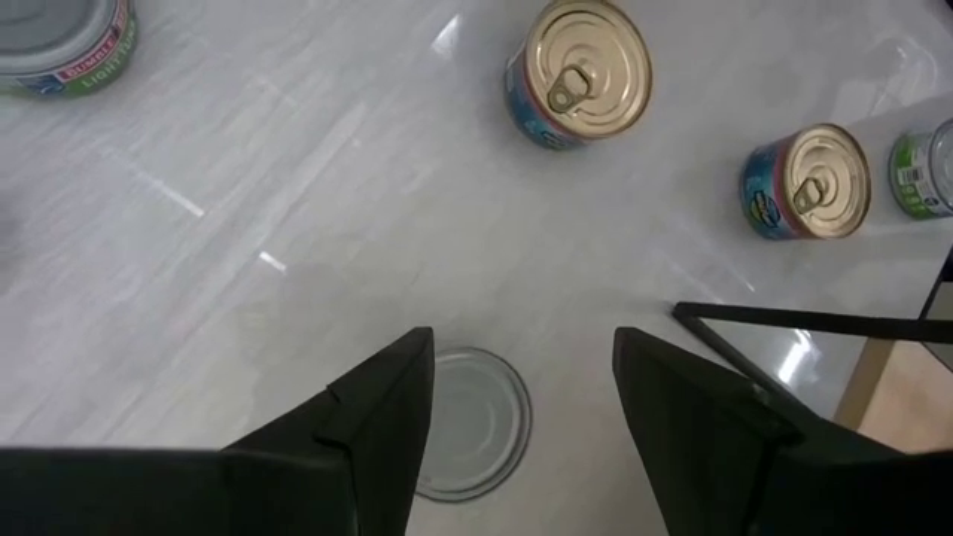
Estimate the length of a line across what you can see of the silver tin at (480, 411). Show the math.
True size ≈ 8.2 cm
Opposite edges: (468, 501), (488, 352)
Size in pixels = √((488 − 468)² + (501 − 352)²) = 150 px
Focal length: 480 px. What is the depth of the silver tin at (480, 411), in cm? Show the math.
Distance from the camera = focal length × true size / size in pixels = 480 × 8.2 / 150 = 26.2 cm
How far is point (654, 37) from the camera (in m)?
0.355
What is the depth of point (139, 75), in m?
0.249
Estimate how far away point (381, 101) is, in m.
0.289
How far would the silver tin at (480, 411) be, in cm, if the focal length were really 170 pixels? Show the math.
Distance from the camera = focal length × true size / size in pixels = 170 × 8.2 / 150 = 9.3 cm
